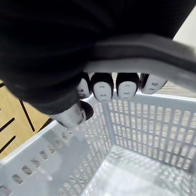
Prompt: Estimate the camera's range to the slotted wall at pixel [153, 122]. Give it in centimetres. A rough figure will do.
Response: about 25 cm

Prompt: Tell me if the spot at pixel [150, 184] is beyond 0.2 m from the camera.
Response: yep

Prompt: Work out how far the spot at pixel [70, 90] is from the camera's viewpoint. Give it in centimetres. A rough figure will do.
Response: about 7 cm

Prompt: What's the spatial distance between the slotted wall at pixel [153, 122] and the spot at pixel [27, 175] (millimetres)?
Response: about 240 mm

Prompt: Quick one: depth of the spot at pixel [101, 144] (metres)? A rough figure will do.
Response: about 0.32 m

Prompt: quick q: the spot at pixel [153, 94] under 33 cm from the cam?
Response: yep

